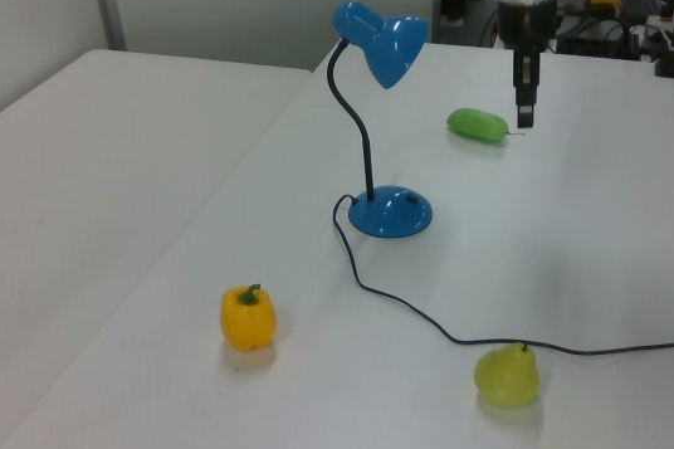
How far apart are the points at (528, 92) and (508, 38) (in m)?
0.075
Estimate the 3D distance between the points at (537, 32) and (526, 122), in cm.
13.6
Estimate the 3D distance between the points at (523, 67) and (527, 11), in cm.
7.4
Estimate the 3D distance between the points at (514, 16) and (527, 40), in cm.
3.5
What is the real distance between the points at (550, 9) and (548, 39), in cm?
3.9
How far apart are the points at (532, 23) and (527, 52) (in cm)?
3.8
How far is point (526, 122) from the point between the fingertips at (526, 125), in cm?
1.7
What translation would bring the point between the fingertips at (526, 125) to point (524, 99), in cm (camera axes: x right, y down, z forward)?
-1.4, -2.6, -5.2
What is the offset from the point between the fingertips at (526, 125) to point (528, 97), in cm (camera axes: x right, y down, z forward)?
-0.9, -2.9, -5.2
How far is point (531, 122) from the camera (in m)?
1.080
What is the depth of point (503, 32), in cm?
100.3
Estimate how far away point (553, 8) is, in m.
0.982
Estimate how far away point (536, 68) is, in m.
1.025
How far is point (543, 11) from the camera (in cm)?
97.2
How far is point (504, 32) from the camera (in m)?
1.002
